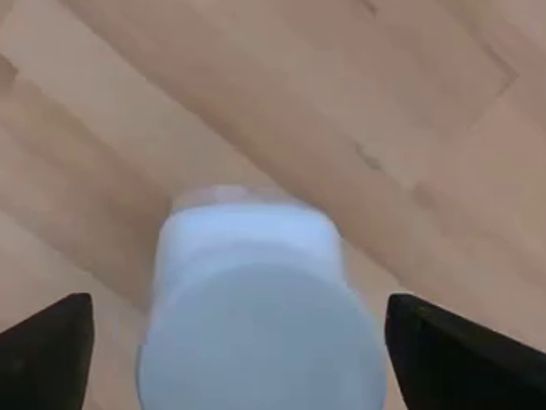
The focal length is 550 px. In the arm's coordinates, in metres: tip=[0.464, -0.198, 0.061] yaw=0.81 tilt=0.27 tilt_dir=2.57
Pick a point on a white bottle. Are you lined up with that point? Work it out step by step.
White bottle: pixel (253, 337)
Spot straight below the gripper: (248, 312)
Offset right in the image ≈ 0.000 m
Offset up in the image ≈ 0.003 m
Image right, in the arm's axes = (cos(yaw), sin(yaw)) = (cos(0.81), sin(0.81)) = (0.689, 0.724)
Image up, in the arm's axes = (-sin(yaw), cos(yaw)) = (-0.724, 0.689)
Move = offset right * image right + offset up * image up = 0.000 * (0.689, 0.724) + 0.003 * (-0.724, 0.689) = (-0.002, 0.002) m
New position = tip + move = (0.464, -0.198) + (-0.002, 0.002) = (0.462, -0.196) m
Distance to move = sqrt((-0.002)^2 + 0.002^2) = 0.003 m
Lined up (within 0.02 m)? 0.003 < 0.02, so yes
